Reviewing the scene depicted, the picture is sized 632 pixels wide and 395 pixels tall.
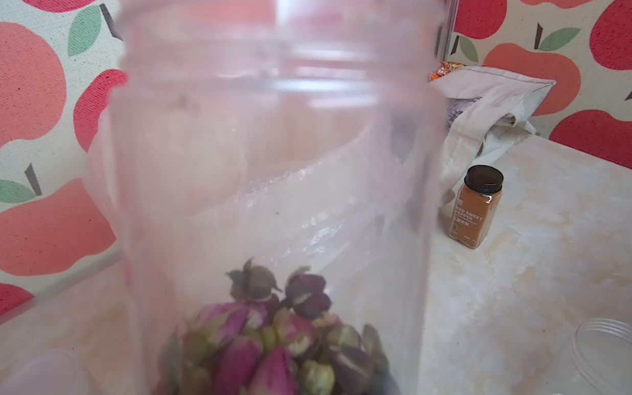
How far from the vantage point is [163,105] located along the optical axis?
51 millimetres

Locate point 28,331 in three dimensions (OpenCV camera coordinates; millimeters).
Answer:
(-389, 170, 427)

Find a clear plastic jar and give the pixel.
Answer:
(280,202)

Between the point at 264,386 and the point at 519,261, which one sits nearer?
the point at 264,386

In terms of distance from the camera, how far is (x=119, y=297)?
464 mm

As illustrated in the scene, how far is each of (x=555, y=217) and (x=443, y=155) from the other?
0.593ft

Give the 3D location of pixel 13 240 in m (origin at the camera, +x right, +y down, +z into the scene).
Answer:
(-0.428, 0.057, 0.438)

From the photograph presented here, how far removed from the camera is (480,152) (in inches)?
22.52

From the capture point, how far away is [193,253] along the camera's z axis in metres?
0.052

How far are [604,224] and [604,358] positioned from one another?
336mm

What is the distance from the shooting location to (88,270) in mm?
529

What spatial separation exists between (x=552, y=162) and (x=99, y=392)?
2.438 feet

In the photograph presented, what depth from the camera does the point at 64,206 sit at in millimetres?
467

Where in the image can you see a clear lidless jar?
[280, 96]

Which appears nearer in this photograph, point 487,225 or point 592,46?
point 487,225

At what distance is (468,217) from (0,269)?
0.662 m

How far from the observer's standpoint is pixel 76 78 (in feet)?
1.352

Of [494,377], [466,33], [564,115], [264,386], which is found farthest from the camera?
[466,33]

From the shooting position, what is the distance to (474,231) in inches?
19.92
